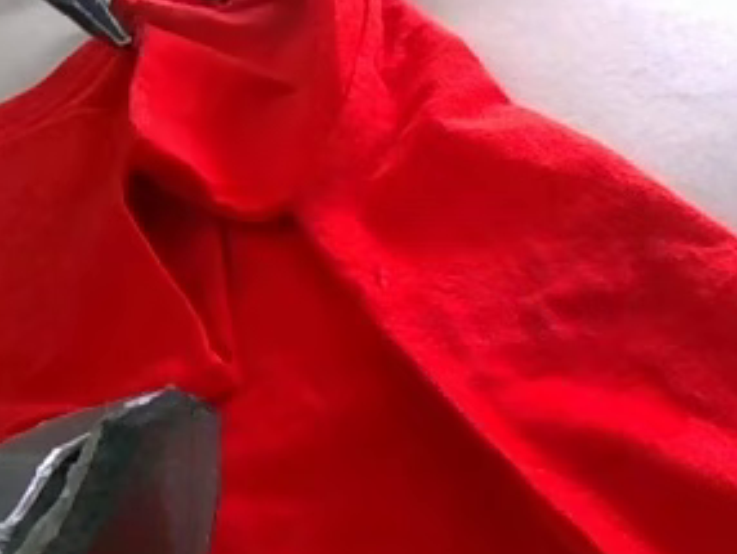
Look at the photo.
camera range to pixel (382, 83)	27.2 cm
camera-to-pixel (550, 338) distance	20.2 cm
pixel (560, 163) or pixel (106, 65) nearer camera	Pixel (560, 163)
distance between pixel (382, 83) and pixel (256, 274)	6.6 cm
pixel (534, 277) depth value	21.4 cm
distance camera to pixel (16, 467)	7.7 cm
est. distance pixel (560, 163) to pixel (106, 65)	15.4 cm
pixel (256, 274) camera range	24.2 cm
